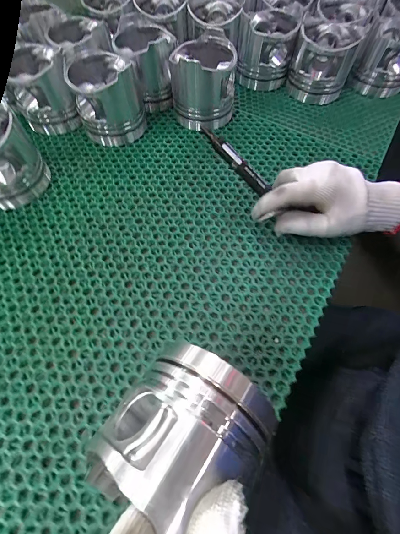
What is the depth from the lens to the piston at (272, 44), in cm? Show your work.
Opposite edges: (267, 7), (267, 92)
Actual size parallel to the image plane ≈ 14.2 cm
Size in the image = 92 − 7 = 85 px
Focal length ≈ 260 px
Depth = focal length × actual size ÷ size in the image = 260 × 14.2 ÷ 85 = 43.4 cm
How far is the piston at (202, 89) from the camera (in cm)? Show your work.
Opposite edges: (200, 36), (200, 130)
Actual size parallel to the image plane ≈ 13.6 cm
Size in the image = 130 − 36 = 94 px
Depth = focal length × actual size ÷ size in the image = 260 × 13.6 ÷ 94 = 37.6 cm
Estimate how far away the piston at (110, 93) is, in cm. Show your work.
Opposite edges: (105, 51), (105, 146)
Actual size parallel to the image plane ≈ 13.2 cm
Size in the image = 146 − 51 = 95 px
Depth = focal length × actual size ÷ size in the image = 260 × 13.2 ÷ 95 = 36.1 cm
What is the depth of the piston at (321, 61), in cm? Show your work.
Opposite edges: (335, 22), (312, 104)
Actual size parallel to the image plane ≈ 14.0 cm
Size in the image = √((335 − 312)² + (104 − 22)²) = 85 px
Depth = focal length × actual size ÷ size in the image = 260 × 14.0 ÷ 85 = 42.8 cm
